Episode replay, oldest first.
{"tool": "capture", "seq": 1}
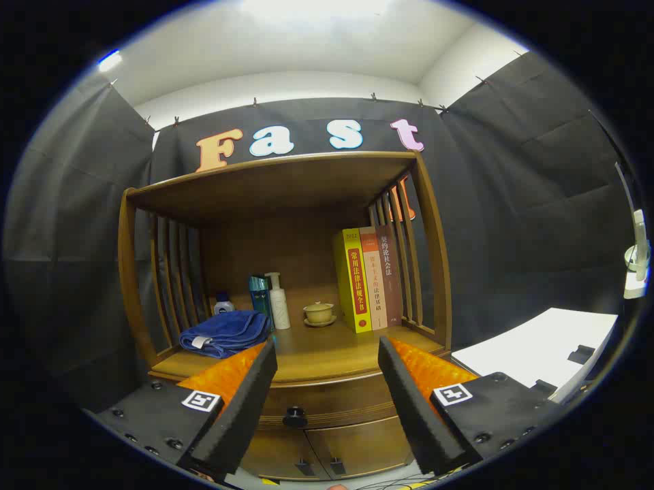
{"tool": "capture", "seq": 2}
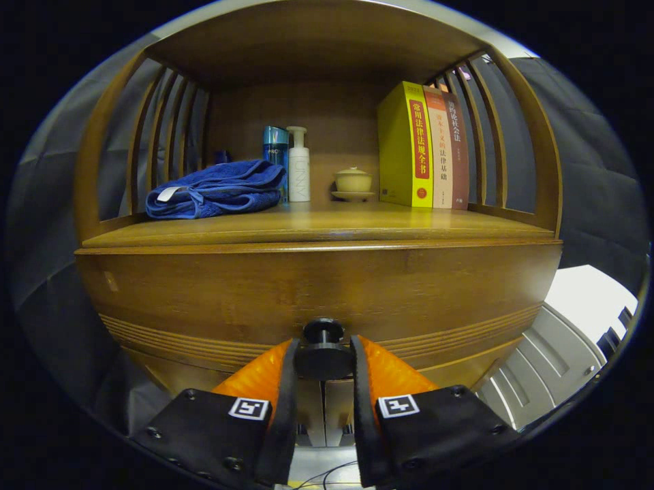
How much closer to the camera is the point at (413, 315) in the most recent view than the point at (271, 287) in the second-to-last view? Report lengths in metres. 0.516
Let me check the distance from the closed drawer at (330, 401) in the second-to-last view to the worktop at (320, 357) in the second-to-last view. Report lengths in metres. 0.120
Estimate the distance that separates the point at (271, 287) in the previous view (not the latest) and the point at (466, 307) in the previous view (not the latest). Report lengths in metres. 1.029
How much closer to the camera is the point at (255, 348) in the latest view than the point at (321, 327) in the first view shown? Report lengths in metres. 0.466
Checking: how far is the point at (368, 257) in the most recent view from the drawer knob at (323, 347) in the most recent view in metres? 0.071
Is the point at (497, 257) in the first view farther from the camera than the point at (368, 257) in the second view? yes
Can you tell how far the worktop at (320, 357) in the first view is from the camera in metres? 0.397
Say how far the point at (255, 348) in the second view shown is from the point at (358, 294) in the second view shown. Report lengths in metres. 0.097
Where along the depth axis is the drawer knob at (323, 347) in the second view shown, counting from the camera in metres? 0.116
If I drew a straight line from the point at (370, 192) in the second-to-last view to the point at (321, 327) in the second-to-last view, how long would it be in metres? 0.473
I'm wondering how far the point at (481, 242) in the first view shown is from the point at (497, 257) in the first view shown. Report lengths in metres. 0.170
